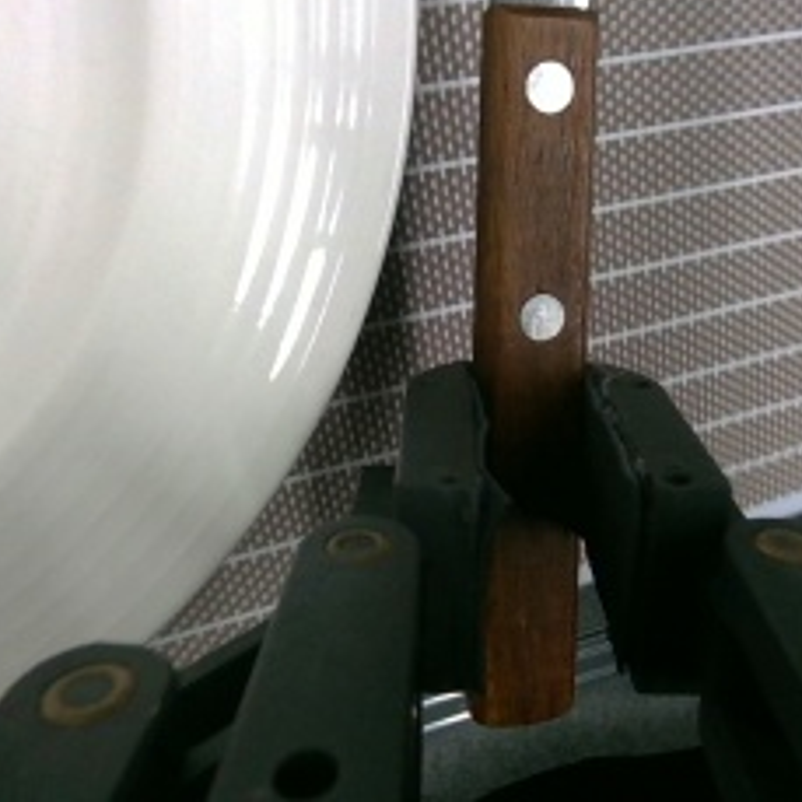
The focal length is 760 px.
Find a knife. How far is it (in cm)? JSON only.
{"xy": [537, 127], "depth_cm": 8.9}
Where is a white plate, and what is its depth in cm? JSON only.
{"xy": [61, 155], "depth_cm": 9.6}
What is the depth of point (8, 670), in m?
0.098
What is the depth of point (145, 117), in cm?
9.2
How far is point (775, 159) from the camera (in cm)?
14.9
